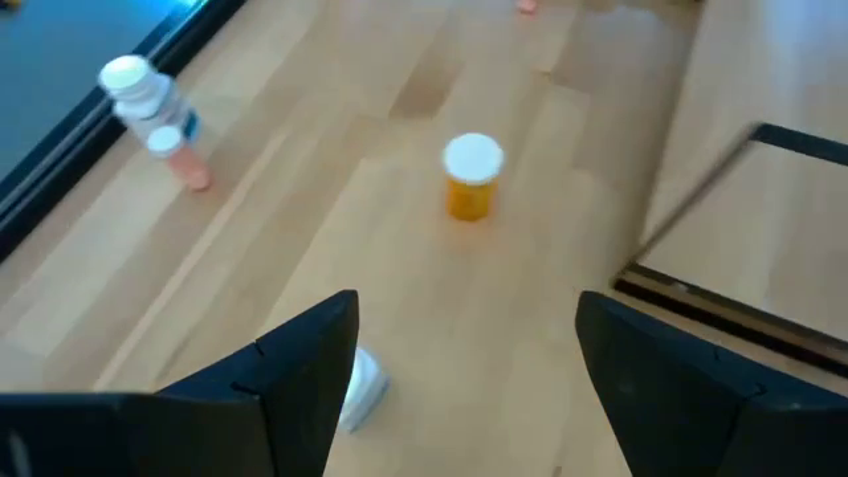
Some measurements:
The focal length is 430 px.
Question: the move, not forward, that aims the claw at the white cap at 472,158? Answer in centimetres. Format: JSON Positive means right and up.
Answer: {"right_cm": 2.3, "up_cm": 0.5}

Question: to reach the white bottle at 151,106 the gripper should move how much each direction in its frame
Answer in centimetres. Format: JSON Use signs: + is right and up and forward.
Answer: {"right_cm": -24.8, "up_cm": 4.1, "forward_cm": 28.4}

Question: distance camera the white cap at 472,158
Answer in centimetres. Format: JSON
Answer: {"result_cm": 32.4}

